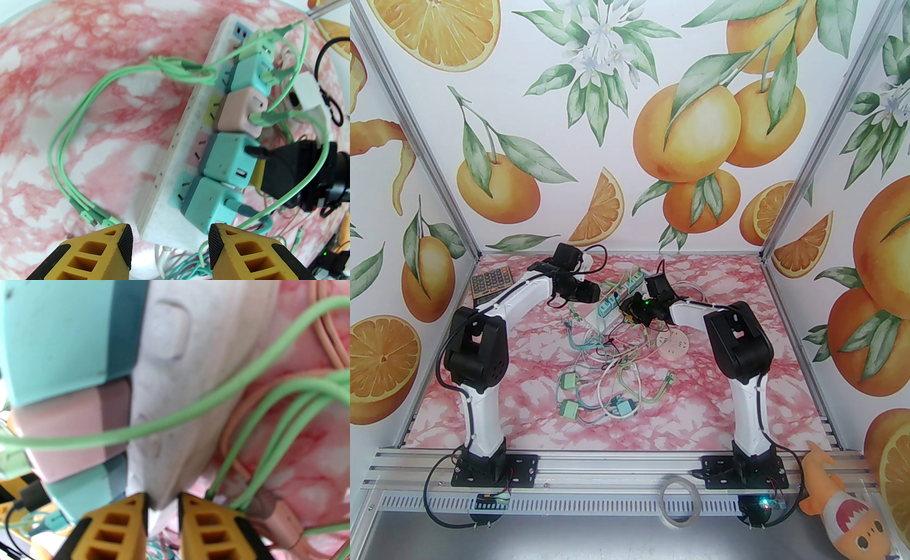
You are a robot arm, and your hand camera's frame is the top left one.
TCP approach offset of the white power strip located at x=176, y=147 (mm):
85
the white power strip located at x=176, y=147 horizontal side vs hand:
right
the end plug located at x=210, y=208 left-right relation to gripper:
right
